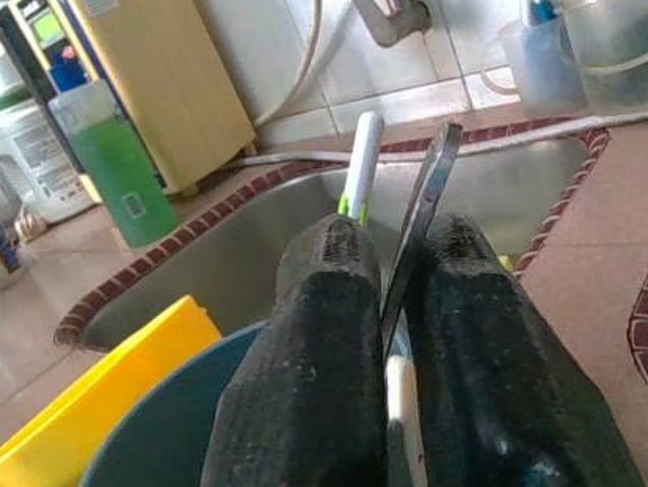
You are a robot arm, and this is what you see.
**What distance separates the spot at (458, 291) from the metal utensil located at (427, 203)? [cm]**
1.8 cm

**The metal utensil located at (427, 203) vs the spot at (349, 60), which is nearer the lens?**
the metal utensil located at (427, 203)

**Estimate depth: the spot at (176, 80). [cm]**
74.4 cm

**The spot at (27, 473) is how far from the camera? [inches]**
7.8 in

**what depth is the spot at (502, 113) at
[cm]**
59.6 cm

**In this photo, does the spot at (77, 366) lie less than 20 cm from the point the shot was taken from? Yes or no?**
no

